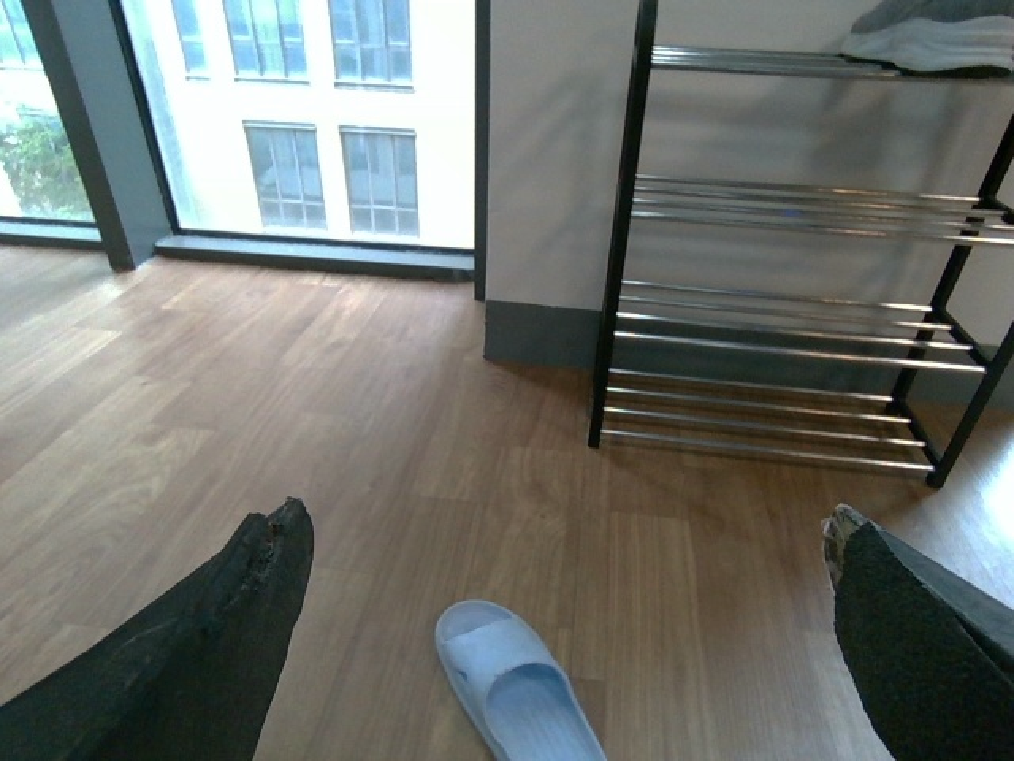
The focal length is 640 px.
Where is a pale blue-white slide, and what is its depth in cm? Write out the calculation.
Pixel: (515, 693)
Edges: (468, 713), (558, 668)
Span in the image = √((558 - 468)² + (713 - 668)²) = 101 px
Physical span ≈ 9.5 cm
Depth = focal length · physical span / span in the image = 640 · 9.5 / 101 = 60.2 cm
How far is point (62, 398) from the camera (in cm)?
104.5
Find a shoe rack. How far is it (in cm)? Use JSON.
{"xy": [878, 424], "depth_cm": 98.5}
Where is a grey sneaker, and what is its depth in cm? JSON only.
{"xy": [916, 35], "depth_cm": 62.3}
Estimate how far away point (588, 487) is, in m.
0.860
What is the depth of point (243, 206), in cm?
165.0
